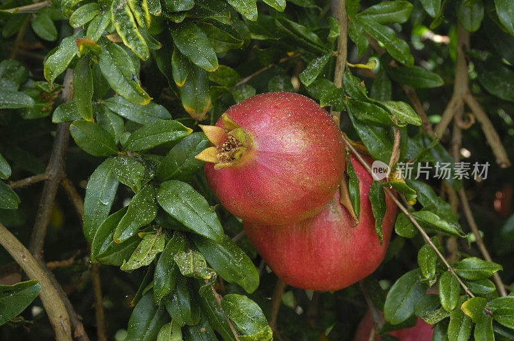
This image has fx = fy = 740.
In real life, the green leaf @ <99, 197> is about 1.8 inches long.
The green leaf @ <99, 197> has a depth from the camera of 16.1 inches.
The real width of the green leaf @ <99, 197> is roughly 0.6 inches.
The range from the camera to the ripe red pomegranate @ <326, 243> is 17.7 inches.
